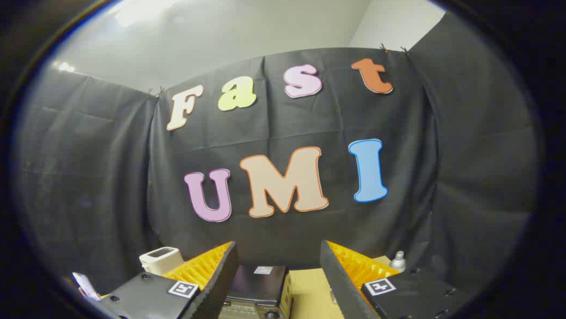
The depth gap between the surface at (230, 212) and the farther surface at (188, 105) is 17.5 cm.
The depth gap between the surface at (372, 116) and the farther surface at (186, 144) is 16.9 cm.
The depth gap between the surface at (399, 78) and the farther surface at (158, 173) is 16.8 cm.
